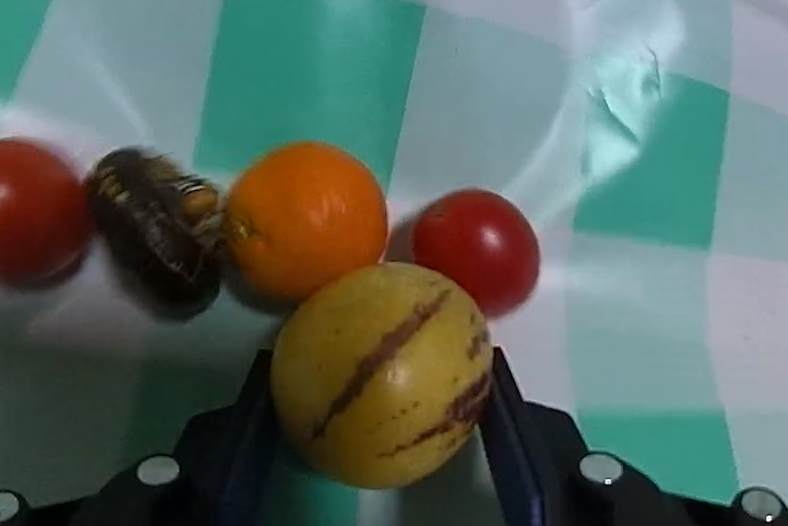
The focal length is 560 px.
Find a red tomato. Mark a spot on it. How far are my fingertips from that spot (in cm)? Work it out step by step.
Where the fingertips would meet: at (382, 372), depth ≈ 13.1 cm
Red tomato: at (472, 235), depth ≈ 12.6 cm
Forward = object depth - fingertip depth = 12.6 - 13.1 = -0.5 cm
Right of the fingertips ≈ 2.1 cm
Down from the fingertips ≈ -3.3 cm
Distance = √(forward² + right² + down²) = √((-0.5)² + 2.1² + (-3.3)²) = 3.9 cm
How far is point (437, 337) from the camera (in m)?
0.095
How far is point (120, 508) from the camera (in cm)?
6.4
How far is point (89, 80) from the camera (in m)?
0.140
